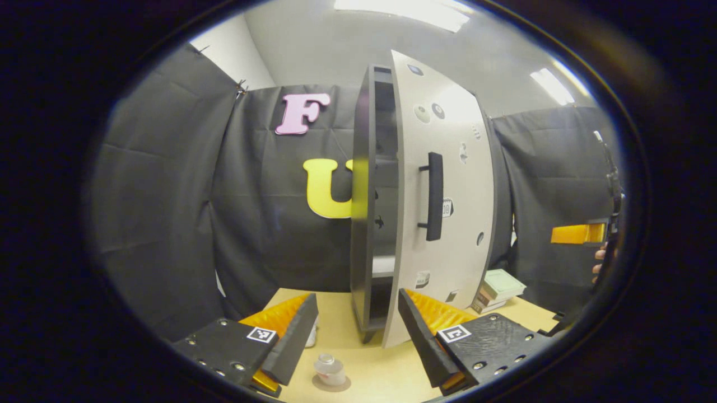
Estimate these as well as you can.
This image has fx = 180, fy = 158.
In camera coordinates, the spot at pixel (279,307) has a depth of 11cm.
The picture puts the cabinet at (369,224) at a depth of 38cm.
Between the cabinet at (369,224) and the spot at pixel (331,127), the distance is 75cm.
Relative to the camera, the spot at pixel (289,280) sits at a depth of 82cm.
